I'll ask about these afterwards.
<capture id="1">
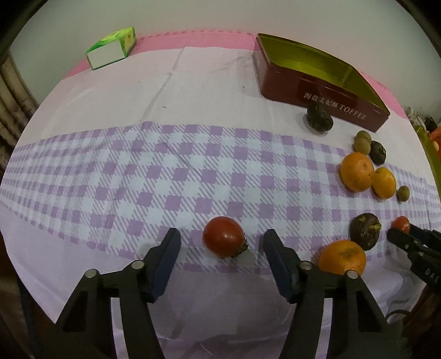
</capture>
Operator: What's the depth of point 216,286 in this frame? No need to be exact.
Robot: about 11 centimeters
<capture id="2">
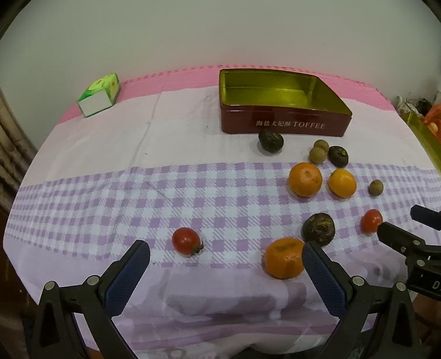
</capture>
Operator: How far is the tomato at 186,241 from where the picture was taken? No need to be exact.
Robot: about 16 centimeters
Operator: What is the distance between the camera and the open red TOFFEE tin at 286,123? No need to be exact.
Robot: about 26 centimeters
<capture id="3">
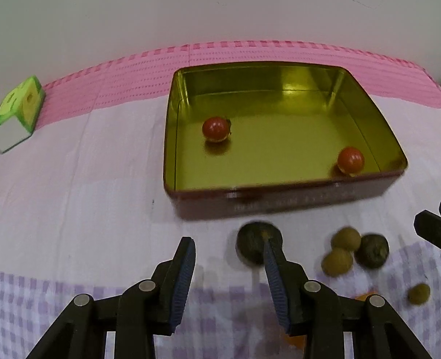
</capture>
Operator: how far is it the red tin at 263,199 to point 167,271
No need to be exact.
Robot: about 11 centimeters
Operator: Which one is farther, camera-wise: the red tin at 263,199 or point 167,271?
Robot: the red tin at 263,199
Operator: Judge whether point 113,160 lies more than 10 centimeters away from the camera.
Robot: yes
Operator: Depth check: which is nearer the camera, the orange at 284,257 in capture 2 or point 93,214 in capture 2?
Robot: the orange at 284,257 in capture 2
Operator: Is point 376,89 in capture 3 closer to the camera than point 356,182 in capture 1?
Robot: no
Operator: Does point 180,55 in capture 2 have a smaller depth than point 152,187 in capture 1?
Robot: no
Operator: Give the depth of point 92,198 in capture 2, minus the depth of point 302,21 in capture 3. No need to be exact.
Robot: -11 centimeters
